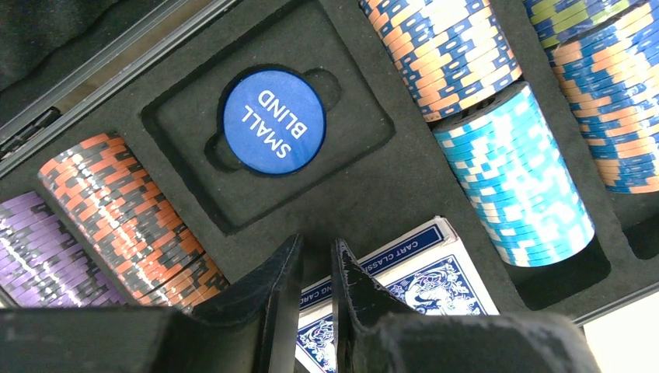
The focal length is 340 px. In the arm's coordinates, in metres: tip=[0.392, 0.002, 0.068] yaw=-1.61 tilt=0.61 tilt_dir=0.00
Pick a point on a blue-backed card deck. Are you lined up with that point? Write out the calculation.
Blue-backed card deck: at (422, 266)
Going straight down, the gripper lands at: (318, 239)
Error right in the picture ≈ 0.042 m
Error up in the picture ≈ -0.001 m
Picture right, in the arm's axes = (cos(yaw), sin(yaw)) = (cos(-1.61), sin(-1.61)) = (-0.039, -0.999)
Picture up, in the arm's axes = (-sin(yaw), cos(yaw)) = (0.999, -0.039)
Move = error right × picture right + error up × picture up = 0.042 × (-0.039, -0.999) + (-0.001) × (0.999, -0.039) = (-0.003, -0.042) m
Target = tip + move = (0.392, 0.002) + (-0.003, -0.042) = (0.389, -0.040) m
Length of the move = √((-0.003)² + (-0.042)²) = 0.042 m
Lined up (within 0.02 m)? 0.042 ≥ 0.02, so no
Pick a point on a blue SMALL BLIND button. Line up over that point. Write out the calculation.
Blue SMALL BLIND button: at (273, 120)
Going straight down, the gripper lands at: (318, 239)
Error right in the picture ≈ -0.023 m
Error up in the picture ≈ 0.053 m
Picture right, in the arm's axes = (cos(yaw), sin(yaw)) = (cos(-1.61), sin(-1.61)) = (-0.039, -0.999)
Picture up, in the arm's axes = (-sin(yaw), cos(yaw)) = (0.999, -0.039)
Move = error right × picture right + error up × picture up = -0.023 × (-0.039, -0.999) + 0.053 × (0.999, -0.039) = (0.054, 0.021) m
Target = tip + move = (0.392, 0.002) + (0.054, 0.021) = (0.446, 0.023) m
Length of the move = √(0.054² + 0.021²) = 0.058 m
Lined up before the move (within 0.02 m)? 0.058 ≥ 0.02, so no
